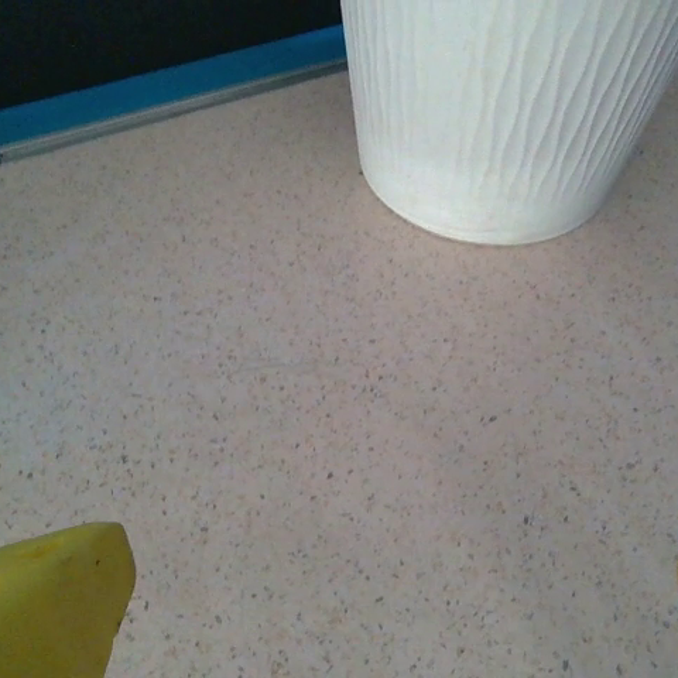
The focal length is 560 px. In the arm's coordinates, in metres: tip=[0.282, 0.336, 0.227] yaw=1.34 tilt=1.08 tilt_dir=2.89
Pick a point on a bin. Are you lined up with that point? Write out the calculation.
Bin: pixel (507, 115)
Where the gripper would land, going straight down: (386, 670)
Gap right in the picture ≈ 0.067 m
Gap up in the picture ≈ 0.270 m
Picture right, in the arm's axes = (cos(yaw), sin(yaw)) = (cos(1.34), sin(1.34)) = (0.229, 0.973)
Picture up, in the arm's axes = (-sin(yaw), cos(yaw)) = (-0.973, 0.229)
Move = gap right × picture right + gap up × picture up = 0.067 × (0.229, 0.973) + 0.270 × (-0.973, 0.229) = (-0.247, 0.127) m
Goal = tip + move = (0.282, 0.336) + (-0.247, 0.127) = (0.035, 0.463) m
Length of the move = √((-0.247)² + 0.127²) = 0.278 m
Lined up (within 0.02 m)? 0.278 ≥ 0.02, so no
